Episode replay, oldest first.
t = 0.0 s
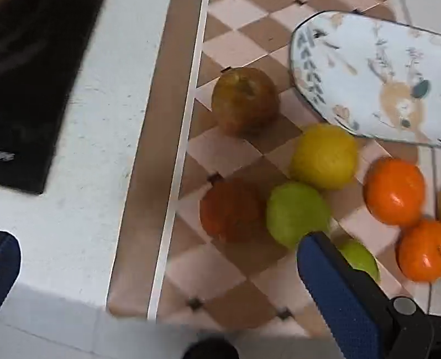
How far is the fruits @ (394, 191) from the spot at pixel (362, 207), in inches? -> 1.9in.
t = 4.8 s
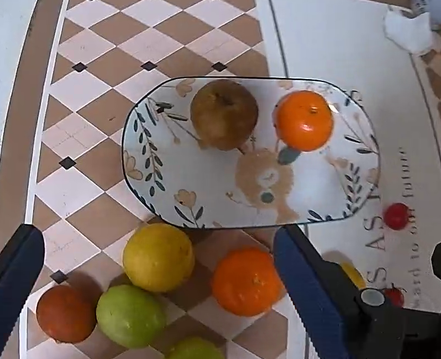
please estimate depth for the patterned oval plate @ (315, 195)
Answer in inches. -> 13.9in.
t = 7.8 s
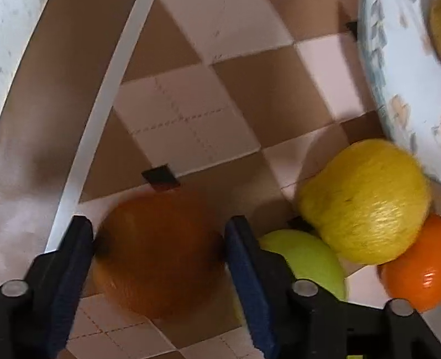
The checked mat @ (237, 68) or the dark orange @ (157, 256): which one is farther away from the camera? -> The checked mat.
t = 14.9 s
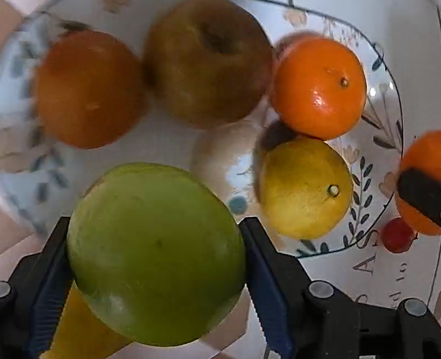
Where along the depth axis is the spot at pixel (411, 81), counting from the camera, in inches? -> 11.2in.
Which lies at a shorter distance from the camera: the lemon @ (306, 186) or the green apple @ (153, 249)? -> The green apple.
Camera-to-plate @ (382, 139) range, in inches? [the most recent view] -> 9.6in.
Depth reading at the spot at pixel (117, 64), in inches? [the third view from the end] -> 14.5in.
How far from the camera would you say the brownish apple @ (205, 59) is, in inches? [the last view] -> 5.5in.
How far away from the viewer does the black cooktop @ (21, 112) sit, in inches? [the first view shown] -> 13.1in.
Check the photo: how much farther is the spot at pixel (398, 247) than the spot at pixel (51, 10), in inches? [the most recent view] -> 4.7in.
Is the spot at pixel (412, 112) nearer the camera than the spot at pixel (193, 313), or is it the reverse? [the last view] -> The spot at pixel (193, 313).
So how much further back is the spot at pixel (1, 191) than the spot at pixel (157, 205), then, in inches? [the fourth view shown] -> 3.0in.
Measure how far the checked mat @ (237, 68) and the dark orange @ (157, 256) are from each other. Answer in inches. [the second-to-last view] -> 3.9in.
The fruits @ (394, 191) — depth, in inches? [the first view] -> 11.2in.
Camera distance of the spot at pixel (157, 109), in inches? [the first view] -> 13.6in.
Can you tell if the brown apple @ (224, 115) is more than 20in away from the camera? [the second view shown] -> No.
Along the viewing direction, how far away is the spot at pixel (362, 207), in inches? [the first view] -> 12.8in.
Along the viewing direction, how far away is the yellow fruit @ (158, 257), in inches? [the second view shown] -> 10.5in.
